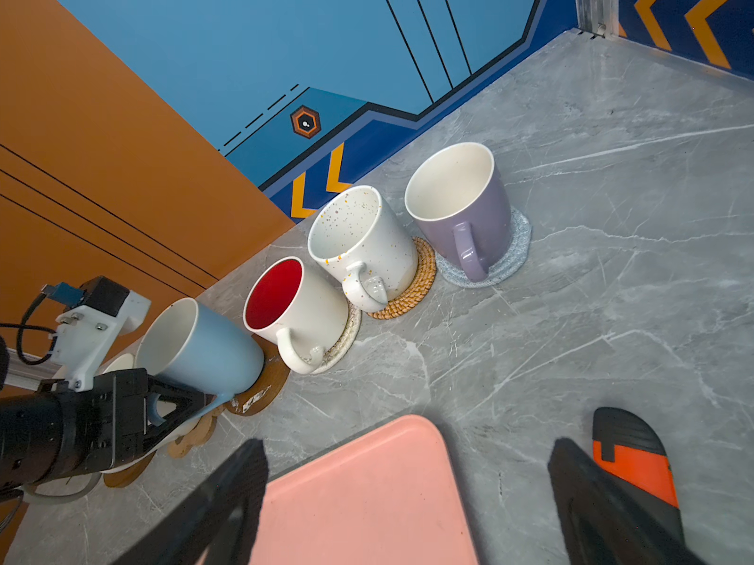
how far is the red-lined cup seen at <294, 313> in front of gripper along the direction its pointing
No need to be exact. approximately 0.20 m
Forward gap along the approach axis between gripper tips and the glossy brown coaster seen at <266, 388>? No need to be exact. approximately 0.22 m
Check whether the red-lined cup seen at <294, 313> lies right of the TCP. no
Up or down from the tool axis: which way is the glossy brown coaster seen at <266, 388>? down
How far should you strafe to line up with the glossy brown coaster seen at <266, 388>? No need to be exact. left: 0.17 m
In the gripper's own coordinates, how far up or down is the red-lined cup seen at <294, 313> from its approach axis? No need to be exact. down: 0.09 m
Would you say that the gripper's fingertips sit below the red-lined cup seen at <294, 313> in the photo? yes
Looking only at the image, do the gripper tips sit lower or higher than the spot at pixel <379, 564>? higher
